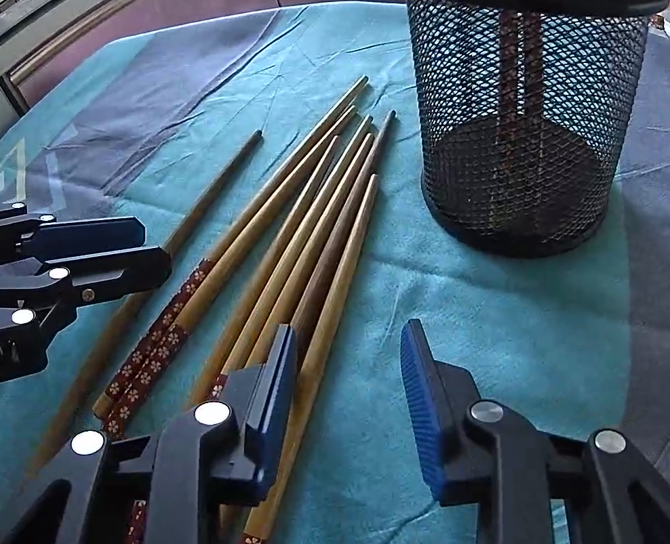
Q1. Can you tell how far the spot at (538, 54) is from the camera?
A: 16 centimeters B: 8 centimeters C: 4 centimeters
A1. B

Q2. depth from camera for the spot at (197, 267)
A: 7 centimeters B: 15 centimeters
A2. B

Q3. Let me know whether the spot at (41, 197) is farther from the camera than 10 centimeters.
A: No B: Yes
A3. B

